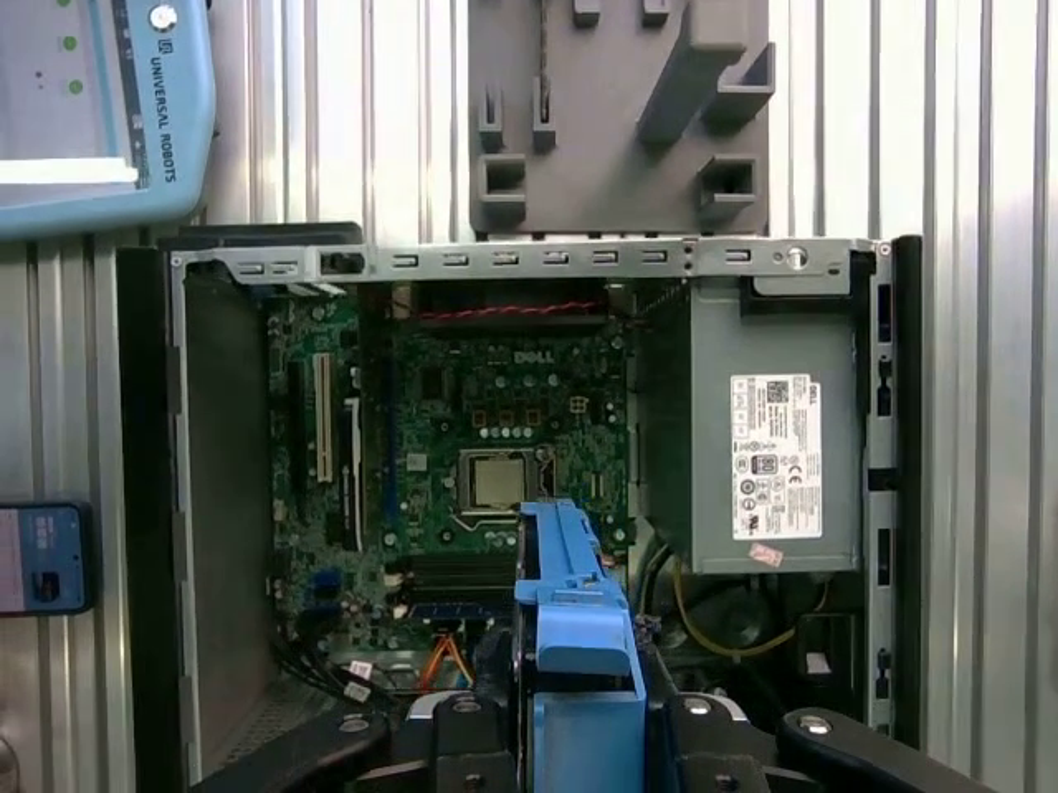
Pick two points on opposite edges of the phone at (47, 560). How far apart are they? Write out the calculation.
Real span ≈ 7.9 cm
Edges: (47, 503), (47, 615)
Span in pixels = 615 - 503 = 112 px
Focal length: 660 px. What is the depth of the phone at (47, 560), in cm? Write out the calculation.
Depth = focal length * real span / span in pixels = 660 * 7.9 / 112 = 46.6 cm
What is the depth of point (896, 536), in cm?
29.7
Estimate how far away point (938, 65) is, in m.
0.457
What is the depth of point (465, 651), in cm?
42.6
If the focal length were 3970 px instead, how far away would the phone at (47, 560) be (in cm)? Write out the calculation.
Depth = focal length * real span / span in pixels = 3970 * 7.9 / 112 = 280.0 cm
